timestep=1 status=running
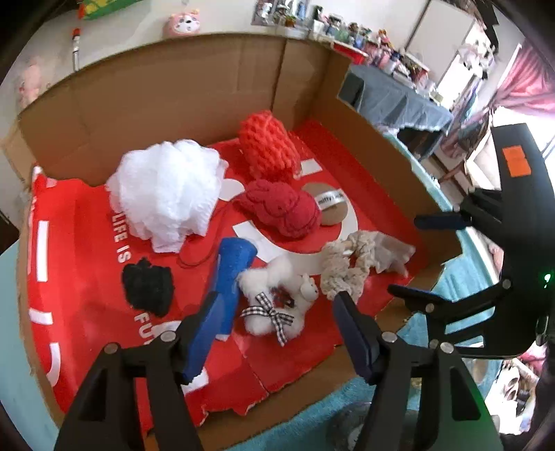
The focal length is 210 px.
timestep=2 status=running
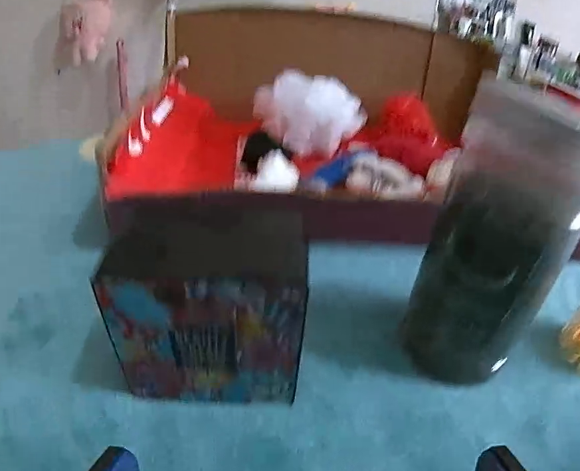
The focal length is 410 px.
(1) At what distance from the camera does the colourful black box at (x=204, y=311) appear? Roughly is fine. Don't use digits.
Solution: twelve centimetres
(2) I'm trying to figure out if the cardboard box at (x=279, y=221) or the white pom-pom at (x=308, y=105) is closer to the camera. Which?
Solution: the cardboard box
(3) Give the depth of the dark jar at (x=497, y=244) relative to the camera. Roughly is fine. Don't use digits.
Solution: thirteen centimetres
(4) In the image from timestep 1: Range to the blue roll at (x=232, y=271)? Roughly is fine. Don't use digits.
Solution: fifteen centimetres
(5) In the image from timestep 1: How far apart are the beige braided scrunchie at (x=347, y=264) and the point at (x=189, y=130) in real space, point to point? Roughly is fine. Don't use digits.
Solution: twenty-one centimetres
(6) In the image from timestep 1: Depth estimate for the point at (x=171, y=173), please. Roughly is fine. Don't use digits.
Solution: thirteen centimetres
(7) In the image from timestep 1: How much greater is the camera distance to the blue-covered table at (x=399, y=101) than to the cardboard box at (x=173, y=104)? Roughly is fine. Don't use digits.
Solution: forty-six centimetres
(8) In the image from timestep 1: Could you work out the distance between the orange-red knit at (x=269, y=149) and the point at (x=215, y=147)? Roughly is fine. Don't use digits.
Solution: eight centimetres
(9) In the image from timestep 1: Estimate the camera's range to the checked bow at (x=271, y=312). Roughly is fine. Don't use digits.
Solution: fourteen centimetres
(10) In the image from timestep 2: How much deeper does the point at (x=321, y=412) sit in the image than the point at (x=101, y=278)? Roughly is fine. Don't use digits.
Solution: three centimetres
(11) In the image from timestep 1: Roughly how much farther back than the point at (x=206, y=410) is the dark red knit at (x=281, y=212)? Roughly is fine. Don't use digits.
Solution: eight centimetres
